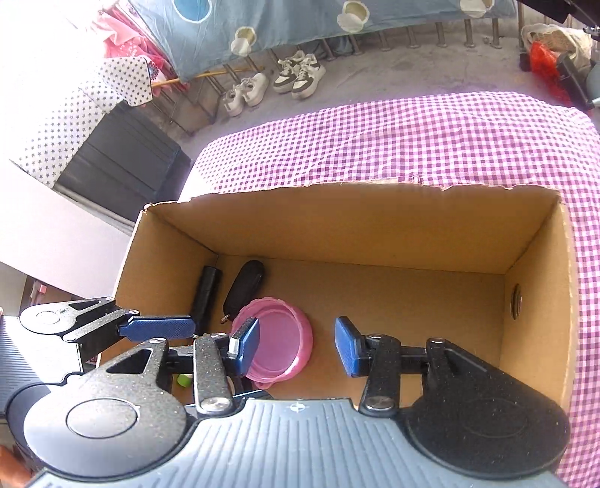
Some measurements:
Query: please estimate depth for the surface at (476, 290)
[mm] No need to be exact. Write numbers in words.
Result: One hundred seventy-six millimetres.
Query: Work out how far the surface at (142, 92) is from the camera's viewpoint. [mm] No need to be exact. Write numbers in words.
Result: Eight hundred eighty-five millimetres.
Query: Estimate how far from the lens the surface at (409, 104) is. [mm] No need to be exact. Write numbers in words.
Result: Two hundred sixty-three millimetres.
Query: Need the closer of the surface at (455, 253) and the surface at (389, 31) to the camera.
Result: The surface at (455, 253).
